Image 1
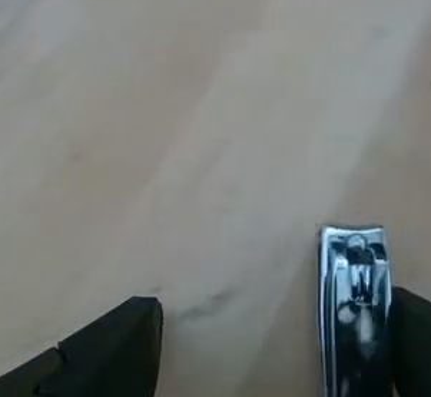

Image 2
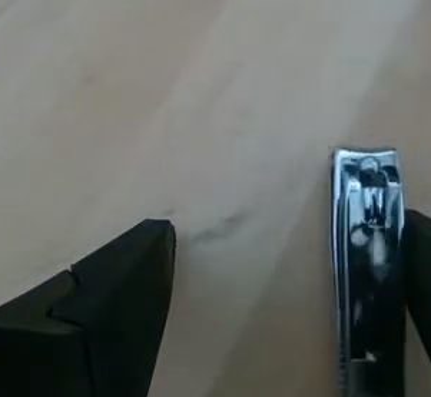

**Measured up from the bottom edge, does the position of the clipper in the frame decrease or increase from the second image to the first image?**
decrease

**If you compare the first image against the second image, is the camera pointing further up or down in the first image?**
up

